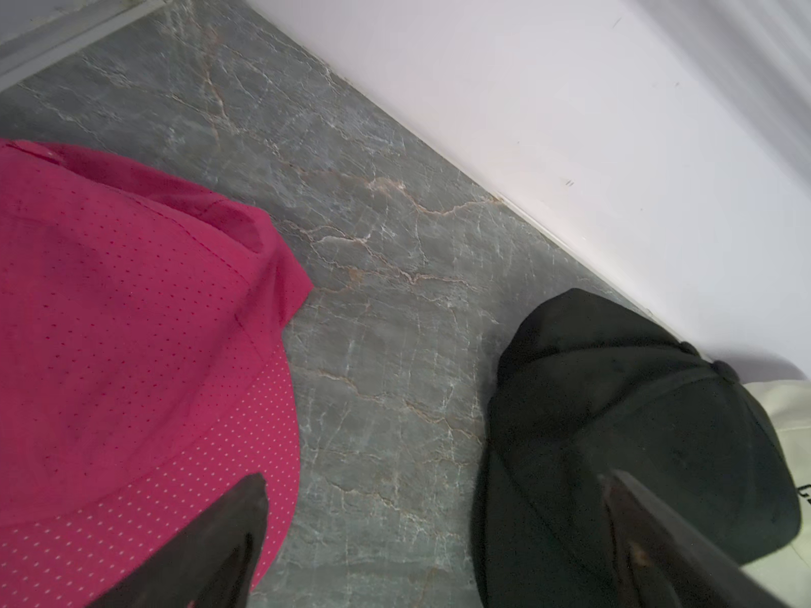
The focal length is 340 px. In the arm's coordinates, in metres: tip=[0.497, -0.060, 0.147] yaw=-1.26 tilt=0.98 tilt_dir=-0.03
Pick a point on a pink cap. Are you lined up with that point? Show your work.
Pink cap: pixel (95, 342)
Where the gripper would land, going straight down: (329, 481)
Gap right in the image ≈ -0.103 m
Gap up in the image ≈ 0.045 m
Image right, in the arm's axes = (cos(yaw), sin(yaw)) = (cos(-1.26), sin(-1.26)) = (0.306, -0.952)
Image up, in the arm's axes = (-sin(yaw), cos(yaw)) = (0.952, 0.306)
Move = gap right * image right + gap up * image up = -0.103 * (0.306, -0.952) + 0.045 * (0.952, 0.306) = (0.011, 0.112) m
New position = tip + move = (0.497, -0.060) + (0.011, 0.112) = (0.508, 0.052) m
Distance to move = sqrt(0.011^2 + 0.112^2) = 0.113 m
Lined up (within 0.02 m)? 0.113 >= 0.02, so no
